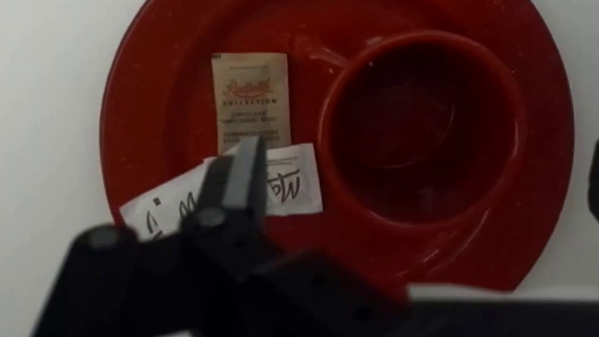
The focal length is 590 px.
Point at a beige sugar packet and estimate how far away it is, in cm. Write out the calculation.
Pixel: (251, 72)
Edges: (216, 103), (288, 98)
Span in the image = sqrt((288 - 216)**2 + (103 - 98)**2) = 72 px
Actual span ~ 4.1 cm
Distance from the camera = focal length * actual span / span in the image = 590 * 4.1 / 72 = 33.6 cm
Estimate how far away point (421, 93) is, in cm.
33.9
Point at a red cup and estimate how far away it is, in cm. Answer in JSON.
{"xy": [422, 111], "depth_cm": 34.0}
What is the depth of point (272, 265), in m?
0.10
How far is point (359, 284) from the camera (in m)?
0.09
